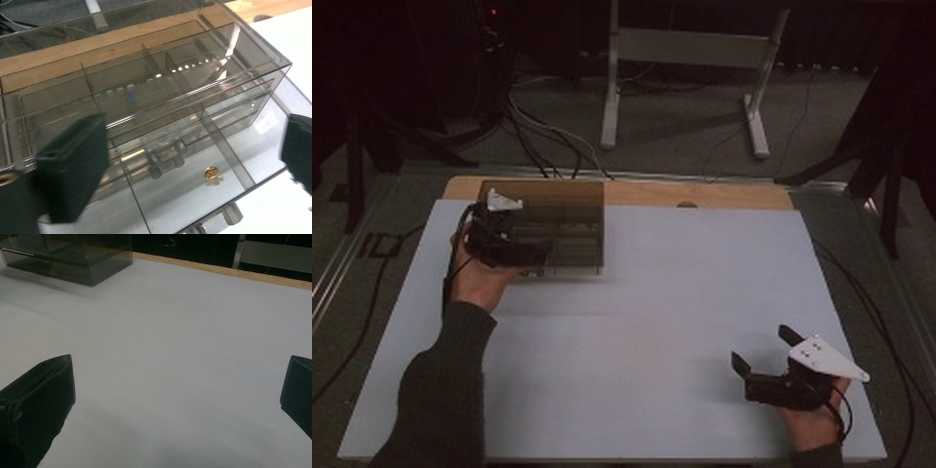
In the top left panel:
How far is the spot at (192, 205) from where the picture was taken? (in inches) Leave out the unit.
8.2

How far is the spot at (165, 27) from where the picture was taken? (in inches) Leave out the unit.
9.4

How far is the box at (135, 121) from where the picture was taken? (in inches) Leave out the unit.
5.5

